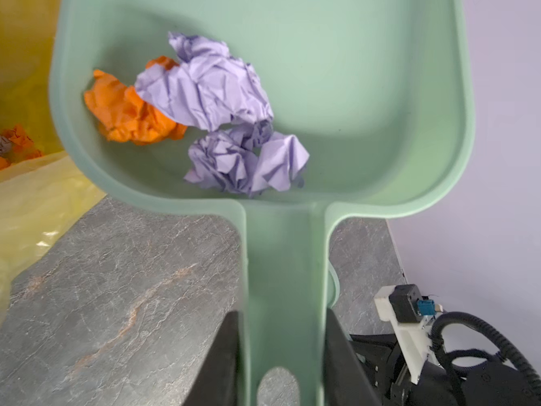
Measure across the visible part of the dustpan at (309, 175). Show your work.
True size ≈ 11.7 cm
Edge pixels: (86, 175), (459, 175)
Size in the image = 459 - 86 = 373 px
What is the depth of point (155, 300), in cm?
37.5
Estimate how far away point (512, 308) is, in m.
0.605
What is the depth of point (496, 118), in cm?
56.4
